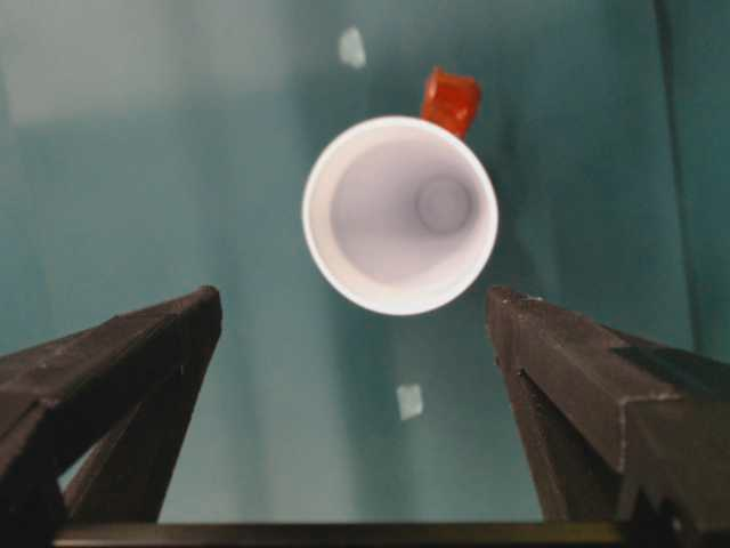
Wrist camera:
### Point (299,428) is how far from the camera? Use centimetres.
I'd say 39.7 centimetres.

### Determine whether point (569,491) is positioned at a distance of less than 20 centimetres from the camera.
yes

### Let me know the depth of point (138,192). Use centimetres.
Its depth is about 38.3 centimetres.

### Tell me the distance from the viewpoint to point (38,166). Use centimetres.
Roughly 38.3 centimetres.

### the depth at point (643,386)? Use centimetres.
That's 7.1 centimetres.

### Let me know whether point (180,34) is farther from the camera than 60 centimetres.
no

